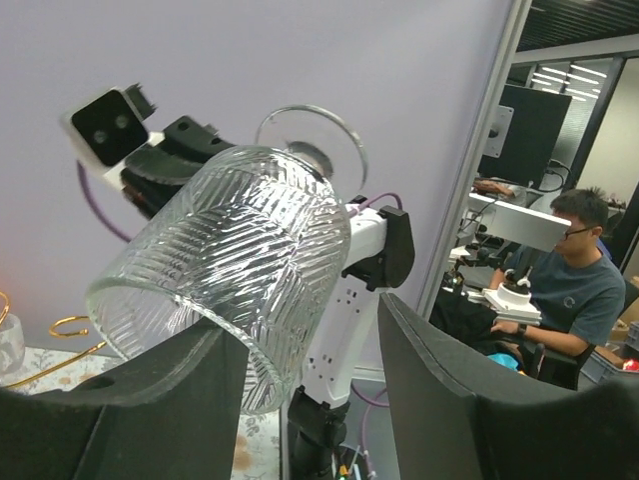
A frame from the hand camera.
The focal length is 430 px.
Seen from the camera, point x=208, y=276 lies at a depth of 13 centimeters.
The picture puts point x=260, y=265 at a depth of 14 centimeters.
As far as I can tell, point x=465, y=324 is 105 centimeters from the camera.
Relative to the camera, point x=577, y=236 sits at a depth of 177 centimeters.
Of the two, point x=590, y=102 and point x=354, y=439, the farther is point x=590, y=102.
The picture puts point x=542, y=379 at a depth of 183 centimeters.
The Euclidean distance from point x=260, y=265 to point x=590, y=102 measures 607 centimeters.
